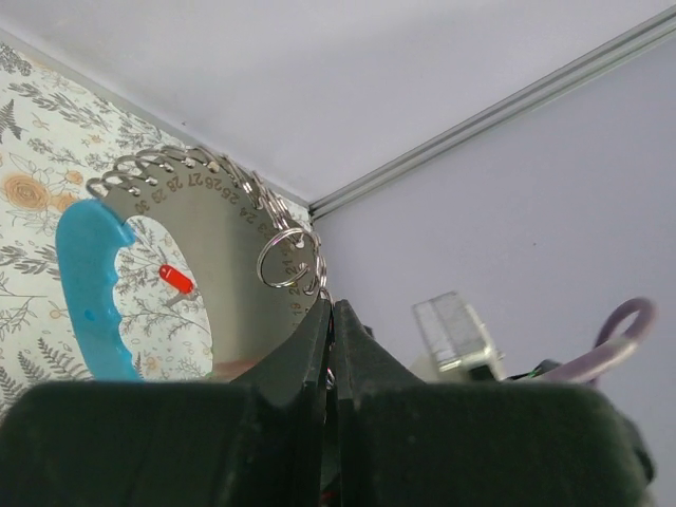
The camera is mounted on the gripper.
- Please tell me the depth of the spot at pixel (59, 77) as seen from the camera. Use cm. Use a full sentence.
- The range from the camera to the spot at pixel (59, 77) is 49.0 cm.
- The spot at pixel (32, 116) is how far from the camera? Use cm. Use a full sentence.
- Looking through the camera, the spot at pixel (32, 116) is about 44.1 cm away.
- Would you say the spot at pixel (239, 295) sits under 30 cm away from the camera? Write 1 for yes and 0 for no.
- 1
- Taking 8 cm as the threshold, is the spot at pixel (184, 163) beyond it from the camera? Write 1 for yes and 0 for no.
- 1
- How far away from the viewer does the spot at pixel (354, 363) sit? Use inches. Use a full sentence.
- The distance from the camera to the spot at pixel (354, 363) is 3.6 in.
